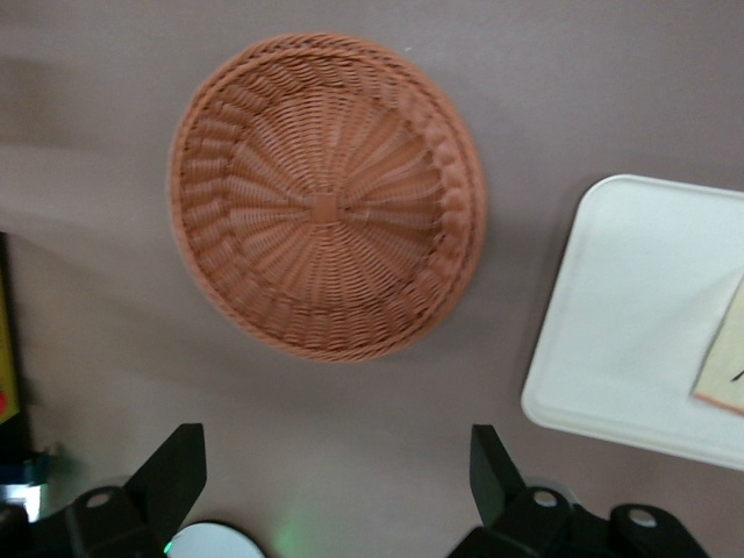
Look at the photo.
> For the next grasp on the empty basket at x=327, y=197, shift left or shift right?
left
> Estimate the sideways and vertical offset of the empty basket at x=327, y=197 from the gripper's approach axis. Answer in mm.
32 mm left / 90 mm up
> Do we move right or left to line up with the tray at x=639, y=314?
right
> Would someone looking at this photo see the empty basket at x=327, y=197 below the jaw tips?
no
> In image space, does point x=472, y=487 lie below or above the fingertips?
below
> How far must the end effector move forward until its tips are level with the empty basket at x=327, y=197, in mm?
291 mm
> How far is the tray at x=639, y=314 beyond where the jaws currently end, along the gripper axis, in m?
0.268 m
